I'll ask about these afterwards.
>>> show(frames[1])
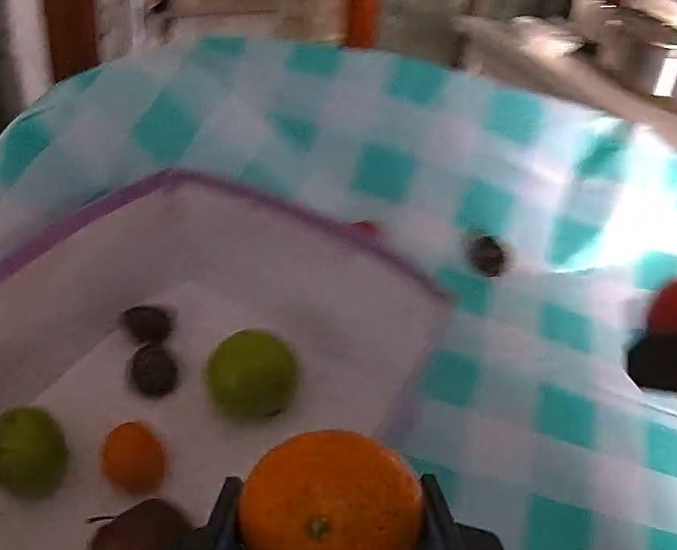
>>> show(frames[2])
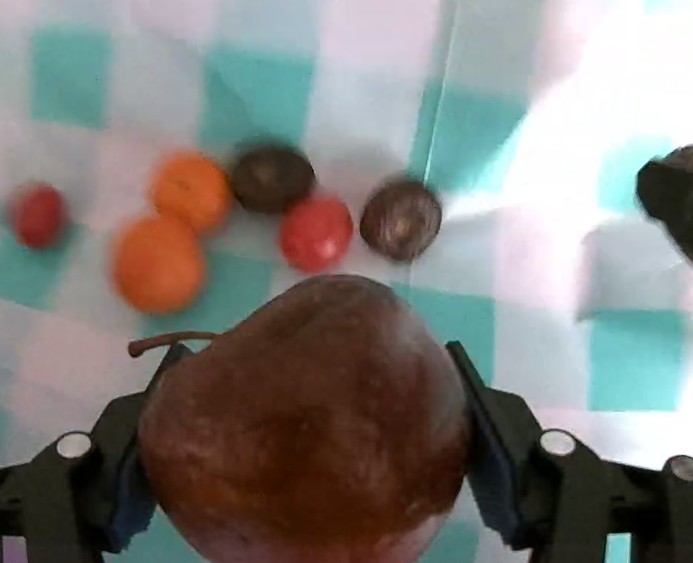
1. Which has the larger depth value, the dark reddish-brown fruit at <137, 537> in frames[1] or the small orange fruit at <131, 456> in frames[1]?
The small orange fruit
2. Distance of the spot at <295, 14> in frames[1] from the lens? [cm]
223.5 cm
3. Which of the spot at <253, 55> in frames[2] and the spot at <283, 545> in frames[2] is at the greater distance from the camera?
The spot at <253, 55> in frames[2]
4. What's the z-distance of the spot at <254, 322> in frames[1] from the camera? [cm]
40.7 cm
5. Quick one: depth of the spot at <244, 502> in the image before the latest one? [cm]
9.5 cm
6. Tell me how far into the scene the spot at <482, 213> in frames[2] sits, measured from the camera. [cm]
23.0 cm
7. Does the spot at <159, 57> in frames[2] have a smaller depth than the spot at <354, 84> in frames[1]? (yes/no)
Yes
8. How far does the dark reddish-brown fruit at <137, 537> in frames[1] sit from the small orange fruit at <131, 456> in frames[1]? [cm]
6.3 cm
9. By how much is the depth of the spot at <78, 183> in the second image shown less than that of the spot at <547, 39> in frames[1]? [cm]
75.0 cm
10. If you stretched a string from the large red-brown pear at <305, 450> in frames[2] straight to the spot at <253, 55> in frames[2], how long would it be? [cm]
17.8 cm
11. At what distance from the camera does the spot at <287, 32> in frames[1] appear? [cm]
236.9 cm
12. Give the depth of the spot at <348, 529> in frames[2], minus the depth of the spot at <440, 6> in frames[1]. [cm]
-128.0 cm
